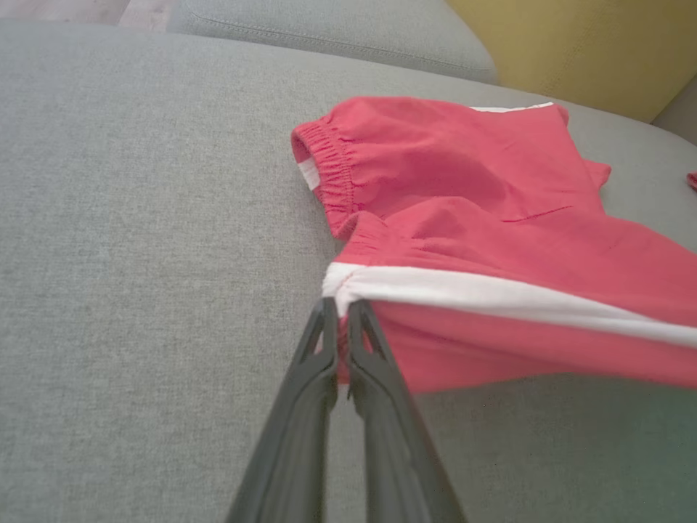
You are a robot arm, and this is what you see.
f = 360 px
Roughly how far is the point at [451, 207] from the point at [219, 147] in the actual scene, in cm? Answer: About 15.8 centimetres apart.
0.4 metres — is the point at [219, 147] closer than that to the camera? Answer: yes
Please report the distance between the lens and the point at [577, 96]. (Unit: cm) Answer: Around 63.0 centimetres.
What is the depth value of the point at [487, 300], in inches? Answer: Close to 4.2 inches.
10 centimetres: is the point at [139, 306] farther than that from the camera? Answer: yes
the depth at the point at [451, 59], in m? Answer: That's 0.604 metres.
